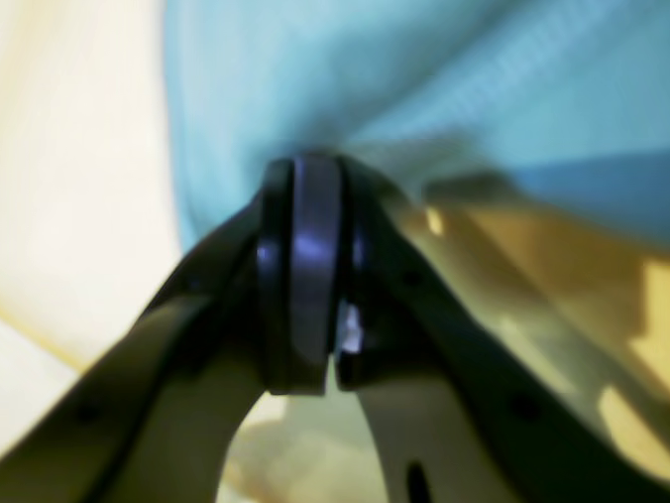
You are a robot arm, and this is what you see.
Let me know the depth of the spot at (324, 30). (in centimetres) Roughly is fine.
13 cm, roughly.
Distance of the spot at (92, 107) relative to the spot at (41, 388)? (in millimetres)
Around 81 mm, point to point.
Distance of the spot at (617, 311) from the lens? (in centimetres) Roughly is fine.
Maybe 11 cm.
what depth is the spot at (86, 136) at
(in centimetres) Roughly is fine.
It's roughly 15 cm from the lens.
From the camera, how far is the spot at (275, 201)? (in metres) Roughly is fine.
It's roughly 0.10 m from the lens.
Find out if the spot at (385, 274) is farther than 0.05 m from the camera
Yes.
